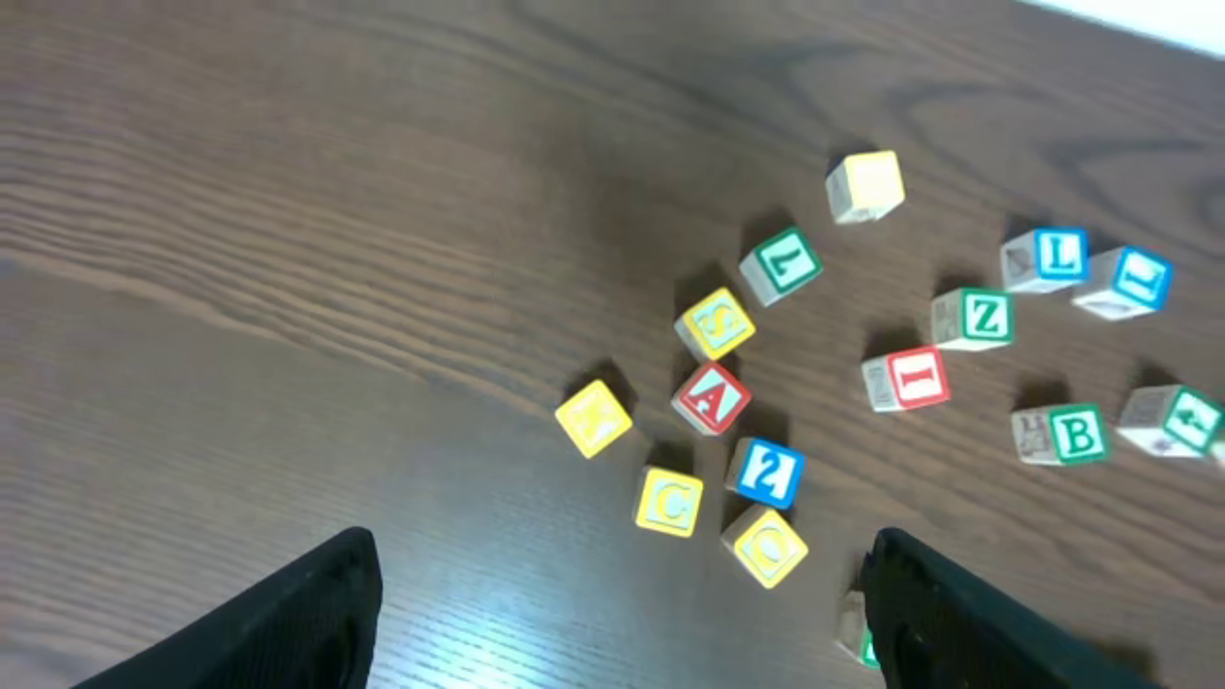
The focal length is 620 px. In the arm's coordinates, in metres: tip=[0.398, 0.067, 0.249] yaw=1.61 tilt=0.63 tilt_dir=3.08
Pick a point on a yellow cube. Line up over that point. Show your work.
Yellow cube: pixel (670, 500)
Going straight down, the gripper lands at: (579, 484)
Offset right in the picture: about 0.047 m
Offset up in the picture: about -0.007 m
Picture right, in the arm's axes = (cos(yaw), sin(yaw)) = (cos(1.61), sin(1.61)) = (-0.039, 0.999)
Picture up, in the arm's axes = (-sin(yaw), cos(yaw)) = (-0.999, -0.039)
Move = offset right * picture right + offset up * picture up = 0.047 * (-0.039, 0.999) + (-0.007) * (-0.999, -0.039) = (0.005, 0.047) m
New position = tip + move = (0.398, 0.067) + (0.005, 0.047) = (0.403, 0.114) m
Distance to move = sqrt(0.005^2 + 0.047^2) = 0.047 m
Lined up to begin with (within 0.02 m)? 0.047 >= 0.02, so no
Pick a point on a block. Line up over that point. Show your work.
Block: pixel (866, 190)
Going straight down, the gripper lands at: (579, 484)
Offset right in the picture: about 0.159 m
Offset up in the picture: about 0.165 m
Picture right, in the arm's axes = (cos(yaw), sin(yaw)) = (cos(1.61), sin(1.61)) = (-0.039, 0.999)
Picture up, in the arm's axes = (-sin(yaw), cos(yaw)) = (-0.999, -0.039)
Move = offset right * picture right + offset up * picture up = 0.159 * (-0.039, 0.999) + 0.165 * (-0.999, -0.039) = (-0.171, 0.152) m
New position = tip + move = (0.398, 0.067) + (-0.171, 0.152) = (0.227, 0.219) m
Distance to move = sqrt((-0.171)^2 + 0.152^2) = 0.229 m
Lined up to begin with (within 0.02 m)? 0.229 >= 0.02, so no
